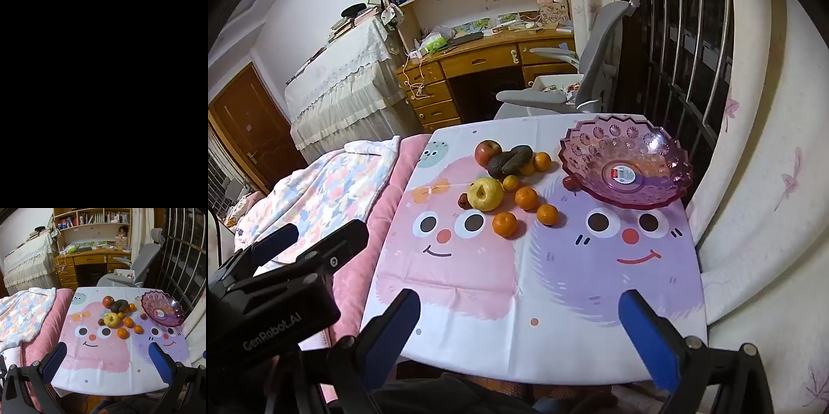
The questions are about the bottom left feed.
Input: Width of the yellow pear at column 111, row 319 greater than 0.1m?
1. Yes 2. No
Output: 2. No
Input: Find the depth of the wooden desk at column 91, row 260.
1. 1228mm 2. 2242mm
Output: 1. 1228mm
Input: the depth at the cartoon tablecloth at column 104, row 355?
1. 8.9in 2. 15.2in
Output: 2. 15.2in
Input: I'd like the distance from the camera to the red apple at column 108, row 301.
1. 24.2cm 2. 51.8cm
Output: 2. 51.8cm
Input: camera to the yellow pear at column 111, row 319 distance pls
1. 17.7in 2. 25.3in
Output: 1. 17.7in
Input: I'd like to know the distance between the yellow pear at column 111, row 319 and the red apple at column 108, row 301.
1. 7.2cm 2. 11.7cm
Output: 2. 11.7cm
